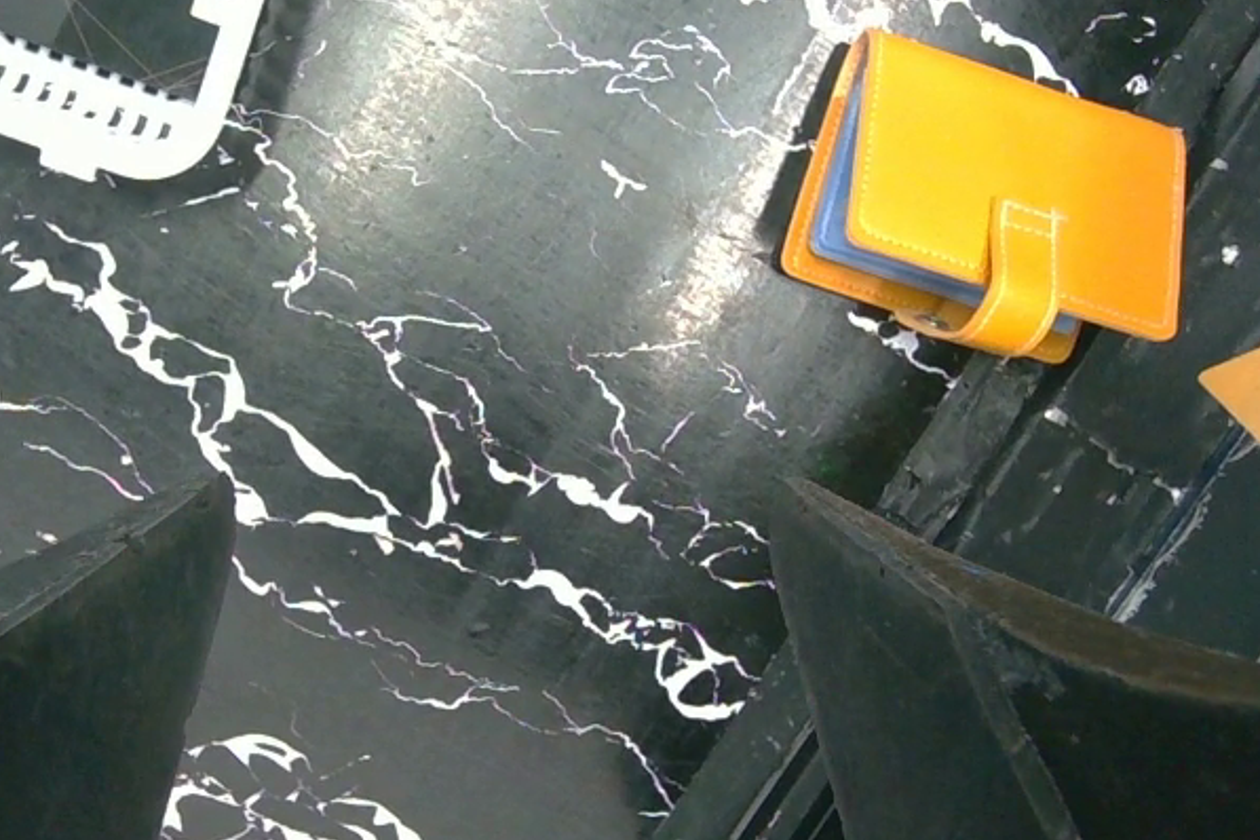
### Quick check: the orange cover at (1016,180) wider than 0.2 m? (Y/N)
N

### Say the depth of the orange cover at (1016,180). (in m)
0.261 m

